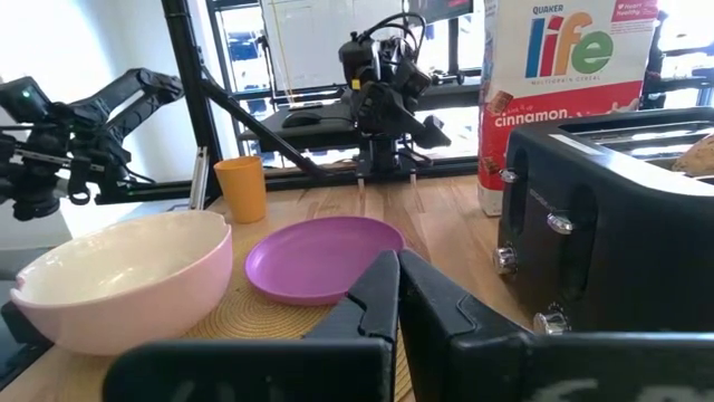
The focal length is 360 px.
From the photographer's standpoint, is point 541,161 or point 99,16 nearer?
point 541,161

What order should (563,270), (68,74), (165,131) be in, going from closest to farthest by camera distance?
(563,270) < (68,74) < (165,131)

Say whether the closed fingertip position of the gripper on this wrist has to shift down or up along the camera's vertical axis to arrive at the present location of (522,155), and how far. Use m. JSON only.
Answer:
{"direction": "up", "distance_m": 0.060}

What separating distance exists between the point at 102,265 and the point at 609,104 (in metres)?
0.640

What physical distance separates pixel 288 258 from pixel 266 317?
0.361 ft

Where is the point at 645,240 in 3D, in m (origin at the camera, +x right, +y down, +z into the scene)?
(0.155, 0.021, 0.197)

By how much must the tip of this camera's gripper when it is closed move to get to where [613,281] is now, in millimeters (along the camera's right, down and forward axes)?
(143, 31, 112)

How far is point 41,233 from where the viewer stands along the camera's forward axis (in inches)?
106.45

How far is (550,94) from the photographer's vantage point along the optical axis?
459 mm

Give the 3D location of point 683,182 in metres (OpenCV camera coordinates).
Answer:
(0.177, -0.011, 0.198)

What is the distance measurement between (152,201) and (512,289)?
30.57 inches

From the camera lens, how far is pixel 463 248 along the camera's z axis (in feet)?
1.573

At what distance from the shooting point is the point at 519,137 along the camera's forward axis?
0.332 metres

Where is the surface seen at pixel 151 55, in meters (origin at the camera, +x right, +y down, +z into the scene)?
(-1.713, -1.185, 2.885)

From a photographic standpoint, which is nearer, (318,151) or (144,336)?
(144,336)

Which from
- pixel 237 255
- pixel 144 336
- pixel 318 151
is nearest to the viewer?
pixel 144 336

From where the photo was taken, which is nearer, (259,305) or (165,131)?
(259,305)

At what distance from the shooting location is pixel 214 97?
2.343 feet

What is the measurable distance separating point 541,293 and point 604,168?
126mm

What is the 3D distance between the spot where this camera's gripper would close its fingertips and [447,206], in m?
0.523

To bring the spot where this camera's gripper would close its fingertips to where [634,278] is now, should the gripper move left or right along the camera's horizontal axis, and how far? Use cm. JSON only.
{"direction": "right", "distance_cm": 14.5}

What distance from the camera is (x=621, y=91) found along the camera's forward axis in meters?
0.450

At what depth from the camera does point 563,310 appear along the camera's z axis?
0.274 m

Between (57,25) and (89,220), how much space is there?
4.507ft

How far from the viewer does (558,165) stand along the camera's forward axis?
0.885 feet

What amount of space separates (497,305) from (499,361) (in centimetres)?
35.9

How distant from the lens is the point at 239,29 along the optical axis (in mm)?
3347
